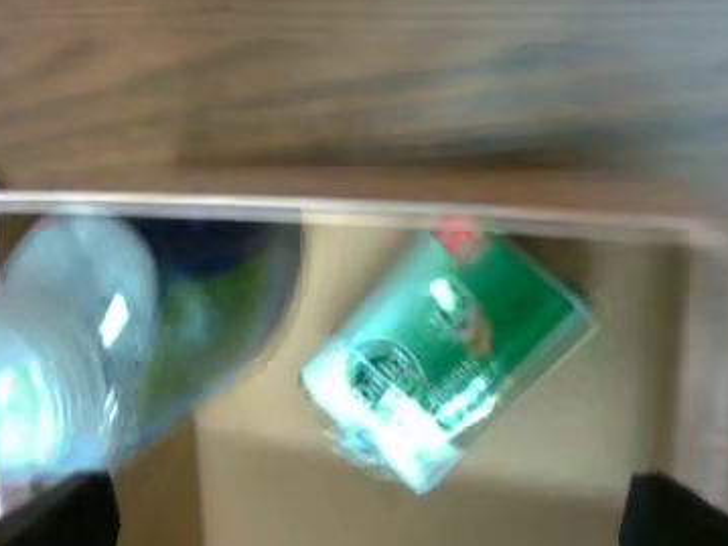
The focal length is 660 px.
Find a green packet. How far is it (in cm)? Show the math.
Pixel: (471, 319)
Endpoints: (376, 290), (496, 410)
Apparent span = sqrt((496 - 376)**2 + (410 - 290)**2) = 170 px
Physical span ~ 5.7 cm
Distance from the camera = focal length * physical span / apparent span = 660 * 5.7 / 170 = 22.1 cm
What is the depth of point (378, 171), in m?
0.24
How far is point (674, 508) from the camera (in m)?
0.08
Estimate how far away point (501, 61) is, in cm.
22.0
